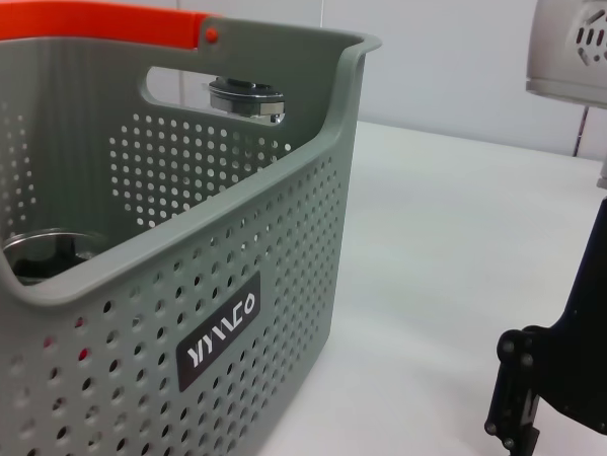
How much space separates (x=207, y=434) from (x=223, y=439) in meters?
0.016

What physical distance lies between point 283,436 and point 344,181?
0.139 metres

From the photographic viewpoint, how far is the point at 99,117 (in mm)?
437

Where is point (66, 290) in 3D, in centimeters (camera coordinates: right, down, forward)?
(-5.8, 1.5, 15.2)

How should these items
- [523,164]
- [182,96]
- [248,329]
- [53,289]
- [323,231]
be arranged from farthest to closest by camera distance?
[523,164] > [182,96] > [323,231] > [248,329] > [53,289]

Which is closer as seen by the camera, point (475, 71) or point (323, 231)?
point (323, 231)

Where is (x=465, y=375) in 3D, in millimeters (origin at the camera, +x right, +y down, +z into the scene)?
(99, 90, 379)

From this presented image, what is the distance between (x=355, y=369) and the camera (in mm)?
377

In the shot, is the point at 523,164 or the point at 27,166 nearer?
the point at 27,166

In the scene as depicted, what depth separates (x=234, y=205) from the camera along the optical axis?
208 mm

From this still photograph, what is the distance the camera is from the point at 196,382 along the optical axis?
0.742 feet

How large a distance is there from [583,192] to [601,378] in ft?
1.657

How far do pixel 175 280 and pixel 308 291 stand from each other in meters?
0.128

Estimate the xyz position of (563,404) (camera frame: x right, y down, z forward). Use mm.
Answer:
(101, 69, 243)

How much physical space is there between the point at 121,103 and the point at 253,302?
9.35 inches

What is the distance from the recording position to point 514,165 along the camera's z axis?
0.756m

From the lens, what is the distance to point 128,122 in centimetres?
43.5

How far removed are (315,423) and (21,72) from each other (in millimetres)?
292

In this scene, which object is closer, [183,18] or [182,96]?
[183,18]

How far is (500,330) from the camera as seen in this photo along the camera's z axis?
42.6 centimetres

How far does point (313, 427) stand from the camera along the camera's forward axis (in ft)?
1.084

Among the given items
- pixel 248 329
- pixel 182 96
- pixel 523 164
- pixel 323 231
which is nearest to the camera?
pixel 248 329

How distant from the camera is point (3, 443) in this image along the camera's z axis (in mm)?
154
